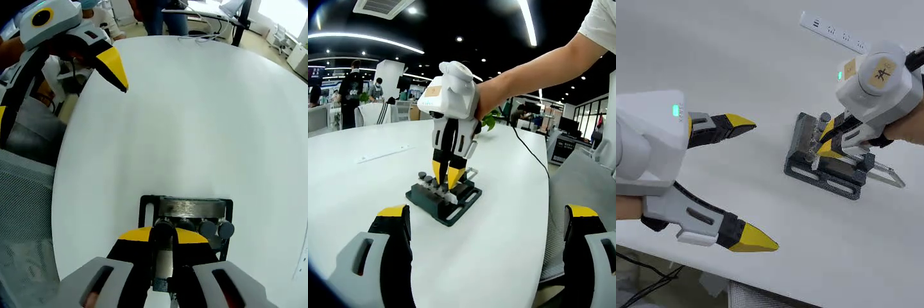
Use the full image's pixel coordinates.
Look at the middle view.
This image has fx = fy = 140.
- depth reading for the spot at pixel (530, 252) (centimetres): 17.5
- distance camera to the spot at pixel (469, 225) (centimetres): 24.4
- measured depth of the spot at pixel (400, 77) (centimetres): 332.5
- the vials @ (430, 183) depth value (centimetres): 27.3
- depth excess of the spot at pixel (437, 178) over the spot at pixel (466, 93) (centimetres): 8.1
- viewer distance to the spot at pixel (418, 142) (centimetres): 67.1
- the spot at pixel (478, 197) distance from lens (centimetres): 32.9
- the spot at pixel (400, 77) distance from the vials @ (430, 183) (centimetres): 426.2
